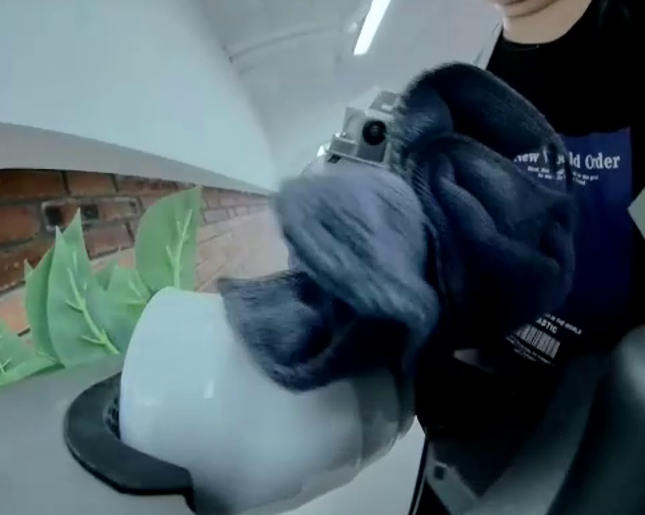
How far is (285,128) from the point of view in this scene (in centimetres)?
297.8

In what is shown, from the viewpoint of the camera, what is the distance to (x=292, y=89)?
103.02 inches

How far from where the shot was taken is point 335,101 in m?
2.958

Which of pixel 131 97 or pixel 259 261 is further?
pixel 259 261

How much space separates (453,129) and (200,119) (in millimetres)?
784

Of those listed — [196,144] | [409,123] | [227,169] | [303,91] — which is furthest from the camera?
[303,91]

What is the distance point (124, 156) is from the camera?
0.224m

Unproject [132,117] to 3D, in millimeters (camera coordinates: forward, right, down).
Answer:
(216, -327, -248)

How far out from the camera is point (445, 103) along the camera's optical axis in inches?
2.13

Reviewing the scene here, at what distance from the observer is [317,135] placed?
3.237m

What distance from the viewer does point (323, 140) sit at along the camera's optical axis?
131.22 inches

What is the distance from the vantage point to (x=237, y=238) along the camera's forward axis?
1.015 metres

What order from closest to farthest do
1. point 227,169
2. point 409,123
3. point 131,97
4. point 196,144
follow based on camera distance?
point 409,123 → point 131,97 → point 196,144 → point 227,169

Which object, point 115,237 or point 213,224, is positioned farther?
point 213,224

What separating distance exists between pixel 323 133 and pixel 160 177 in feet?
11.539

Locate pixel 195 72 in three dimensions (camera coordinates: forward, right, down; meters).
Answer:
(0.530, -0.488, -0.752)

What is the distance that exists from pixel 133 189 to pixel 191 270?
483 millimetres

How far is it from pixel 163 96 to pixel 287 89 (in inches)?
126.74

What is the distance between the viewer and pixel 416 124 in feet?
0.182

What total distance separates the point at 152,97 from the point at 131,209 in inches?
10.42

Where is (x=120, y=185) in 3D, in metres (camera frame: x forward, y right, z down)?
(0.310, -0.453, -0.163)

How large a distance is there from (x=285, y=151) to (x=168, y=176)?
3.228m
